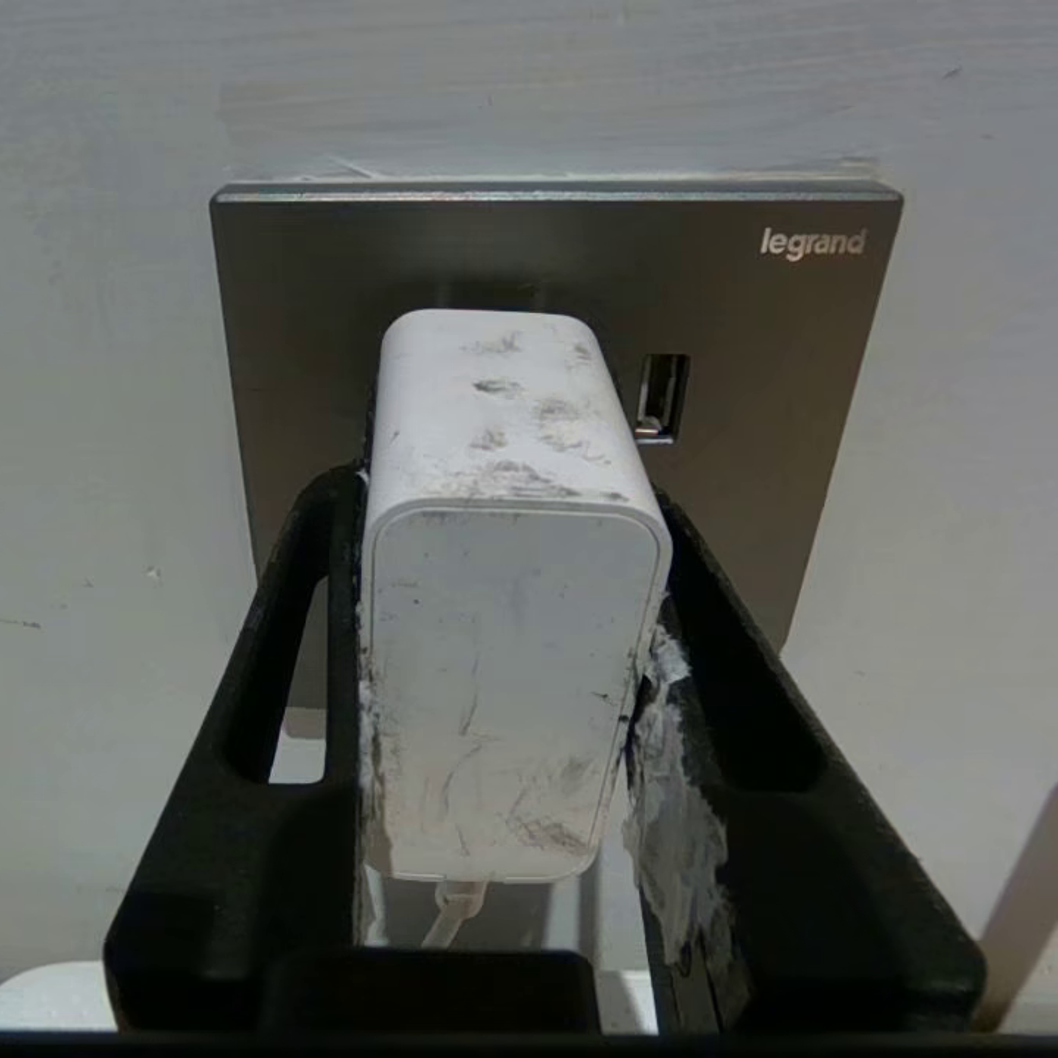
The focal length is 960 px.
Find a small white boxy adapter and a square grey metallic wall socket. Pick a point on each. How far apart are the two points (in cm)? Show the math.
Small white boxy adapter: pixel (513, 545), depth: about 9.3 cm
Square grey metallic wall socket: pixel (716, 274), depth: about 11.8 cm
Offset across the image: about 4.4 cm
Depth offset = 11.8 - 9.3 = 2.5 cm
Straight-line distance = sqrt(offset across the image^2 + depth offset^2) = sqrt(4.4^2 + 2.5^2) = 5.1 cm
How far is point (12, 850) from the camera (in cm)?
19.7
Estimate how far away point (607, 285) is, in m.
0.120
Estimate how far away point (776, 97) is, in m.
0.116
